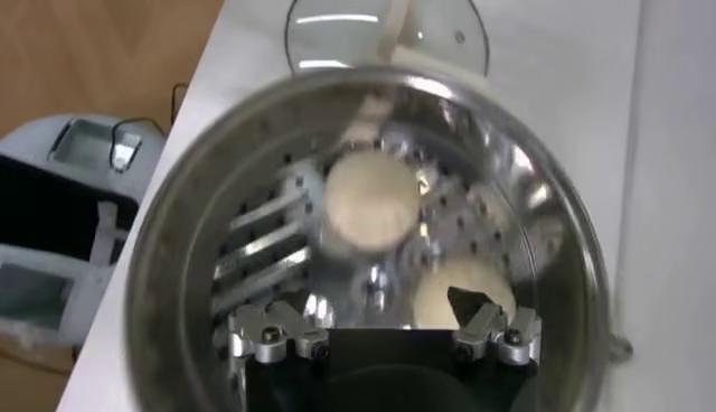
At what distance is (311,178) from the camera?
0.999 feet

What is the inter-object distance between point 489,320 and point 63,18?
157.3 cm

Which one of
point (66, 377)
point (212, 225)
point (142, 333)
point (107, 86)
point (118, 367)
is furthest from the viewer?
point (107, 86)

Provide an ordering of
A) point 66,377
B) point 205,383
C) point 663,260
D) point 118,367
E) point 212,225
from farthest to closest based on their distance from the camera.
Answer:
point 66,377 → point 663,260 → point 118,367 → point 212,225 → point 205,383

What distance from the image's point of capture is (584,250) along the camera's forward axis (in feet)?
0.787

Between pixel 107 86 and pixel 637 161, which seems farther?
pixel 107 86

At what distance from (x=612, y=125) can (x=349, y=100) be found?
43.8 centimetres

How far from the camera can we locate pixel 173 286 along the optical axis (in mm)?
259

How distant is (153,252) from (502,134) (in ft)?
0.793

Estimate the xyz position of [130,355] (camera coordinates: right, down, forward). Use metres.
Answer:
(-0.129, 0.082, 0.201)

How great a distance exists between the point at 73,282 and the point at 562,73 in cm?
108.1

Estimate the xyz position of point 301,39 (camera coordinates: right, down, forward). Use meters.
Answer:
(-0.082, -0.227, 0.494)

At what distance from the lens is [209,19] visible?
1233 mm

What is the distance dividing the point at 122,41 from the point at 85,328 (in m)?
0.894

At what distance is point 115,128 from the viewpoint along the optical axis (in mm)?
952

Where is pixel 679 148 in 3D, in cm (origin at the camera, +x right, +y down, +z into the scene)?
(43.9, -8.2, 50.2)

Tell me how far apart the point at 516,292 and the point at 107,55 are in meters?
1.395

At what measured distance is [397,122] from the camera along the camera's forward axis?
0.308 metres

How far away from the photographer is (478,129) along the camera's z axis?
27.1 centimetres

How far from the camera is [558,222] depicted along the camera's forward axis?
0.824 ft

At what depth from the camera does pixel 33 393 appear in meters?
0.953

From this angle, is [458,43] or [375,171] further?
[458,43]
